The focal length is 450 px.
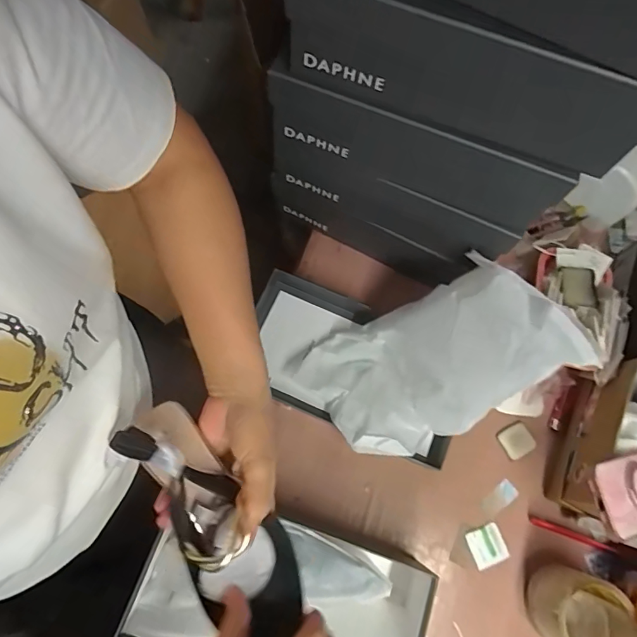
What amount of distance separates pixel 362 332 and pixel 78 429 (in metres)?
0.367

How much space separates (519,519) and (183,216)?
541 mm

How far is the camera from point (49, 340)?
0.251 metres

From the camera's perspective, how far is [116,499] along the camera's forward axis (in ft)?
1.326

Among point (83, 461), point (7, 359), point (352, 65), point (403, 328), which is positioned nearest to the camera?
point (7, 359)

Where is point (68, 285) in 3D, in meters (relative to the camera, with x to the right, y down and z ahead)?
(-0.147, -0.020, 0.267)

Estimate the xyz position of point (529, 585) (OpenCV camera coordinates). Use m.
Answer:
(0.252, 0.319, 0.542)

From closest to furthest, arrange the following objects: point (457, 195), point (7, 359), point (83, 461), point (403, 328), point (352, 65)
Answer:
point (7, 359) → point (83, 461) → point (352, 65) → point (457, 195) → point (403, 328)

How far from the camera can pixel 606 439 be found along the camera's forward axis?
0.552 metres

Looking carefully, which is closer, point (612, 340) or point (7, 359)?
point (7, 359)

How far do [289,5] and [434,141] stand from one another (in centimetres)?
16.9

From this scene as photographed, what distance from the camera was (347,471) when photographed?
59.2cm

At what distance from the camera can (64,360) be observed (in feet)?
0.891

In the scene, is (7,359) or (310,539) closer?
(7,359)

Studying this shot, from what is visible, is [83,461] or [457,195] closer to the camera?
[83,461]

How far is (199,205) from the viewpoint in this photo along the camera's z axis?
1.166 feet

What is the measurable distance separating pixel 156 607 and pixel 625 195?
0.774 metres

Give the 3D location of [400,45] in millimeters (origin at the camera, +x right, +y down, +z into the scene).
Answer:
(64, -213, 354)

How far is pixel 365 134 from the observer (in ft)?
1.475

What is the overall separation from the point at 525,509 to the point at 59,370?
56.5cm

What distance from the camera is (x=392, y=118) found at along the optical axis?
0.418 meters

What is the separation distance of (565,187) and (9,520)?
52.0 centimetres

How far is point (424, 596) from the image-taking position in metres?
0.532
